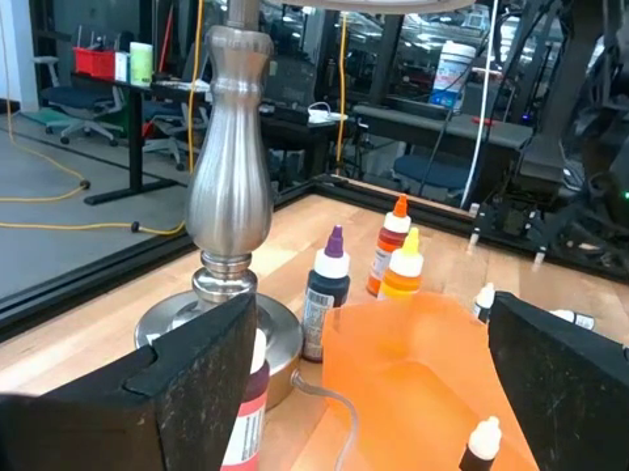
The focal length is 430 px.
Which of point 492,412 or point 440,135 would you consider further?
point 440,135

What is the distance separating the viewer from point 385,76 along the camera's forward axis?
1146 millimetres

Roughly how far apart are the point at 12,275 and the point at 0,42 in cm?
252.0

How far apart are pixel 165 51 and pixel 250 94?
2650mm

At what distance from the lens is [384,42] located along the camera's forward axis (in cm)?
112.4

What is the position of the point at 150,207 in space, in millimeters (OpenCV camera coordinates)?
(-990, -170, 2611)

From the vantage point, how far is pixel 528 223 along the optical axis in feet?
2.281

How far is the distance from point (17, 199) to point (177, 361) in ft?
9.166

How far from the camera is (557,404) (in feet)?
0.244

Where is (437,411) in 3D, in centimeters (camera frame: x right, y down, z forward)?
(9.9, 14.3, 33.6)

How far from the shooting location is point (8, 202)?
2340 mm

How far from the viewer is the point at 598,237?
0.435 m

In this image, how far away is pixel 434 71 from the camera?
1.445 metres

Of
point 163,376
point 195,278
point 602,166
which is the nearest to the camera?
point 163,376

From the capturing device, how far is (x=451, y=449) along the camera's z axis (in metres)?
0.282

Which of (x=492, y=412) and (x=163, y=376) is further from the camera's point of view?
(x=492, y=412)

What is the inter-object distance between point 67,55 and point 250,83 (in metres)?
3.925

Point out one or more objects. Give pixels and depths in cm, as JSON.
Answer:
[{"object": "purple bottle", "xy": [328, 288], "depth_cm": 34.1}]
